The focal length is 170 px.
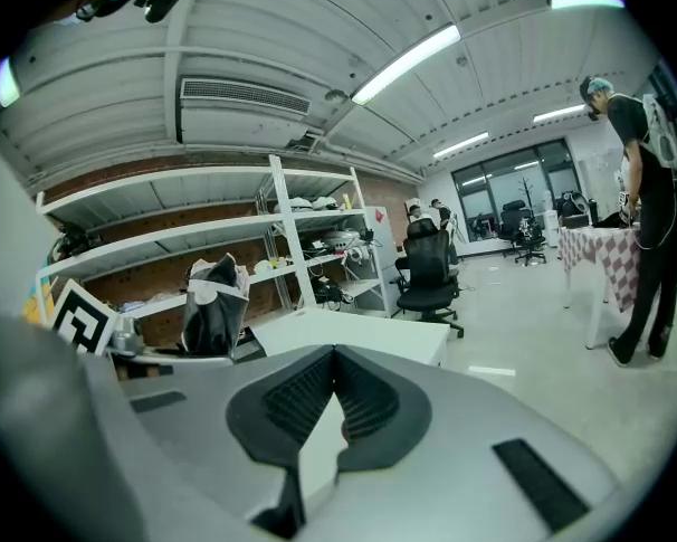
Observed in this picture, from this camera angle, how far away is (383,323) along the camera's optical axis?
555 mm

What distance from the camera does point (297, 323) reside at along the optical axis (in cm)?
77.0

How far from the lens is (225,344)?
154mm

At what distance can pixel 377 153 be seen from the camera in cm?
308.2

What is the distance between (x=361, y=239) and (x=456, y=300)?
63.33 inches

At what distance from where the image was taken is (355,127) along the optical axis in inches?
84.63

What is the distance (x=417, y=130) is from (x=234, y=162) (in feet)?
10.19

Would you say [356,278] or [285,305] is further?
[356,278]

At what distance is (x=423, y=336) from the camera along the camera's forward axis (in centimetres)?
40.9

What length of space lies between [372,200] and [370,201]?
0.275 ft

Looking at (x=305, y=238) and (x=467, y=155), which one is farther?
(x=467, y=155)

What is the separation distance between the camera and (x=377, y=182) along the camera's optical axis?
3312mm

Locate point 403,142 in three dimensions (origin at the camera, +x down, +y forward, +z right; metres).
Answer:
(-2.589, 2.763, 1.327)

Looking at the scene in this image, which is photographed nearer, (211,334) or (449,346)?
(211,334)

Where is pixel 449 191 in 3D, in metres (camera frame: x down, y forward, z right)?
(-2.297, 4.109, 3.258)

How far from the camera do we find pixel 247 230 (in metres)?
1.35

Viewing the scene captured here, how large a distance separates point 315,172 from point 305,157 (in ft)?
3.10

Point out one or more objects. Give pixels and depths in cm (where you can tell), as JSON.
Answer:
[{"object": "umbrella", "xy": [213, 308], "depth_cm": 14.0}, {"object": "person", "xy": [648, 206]}]
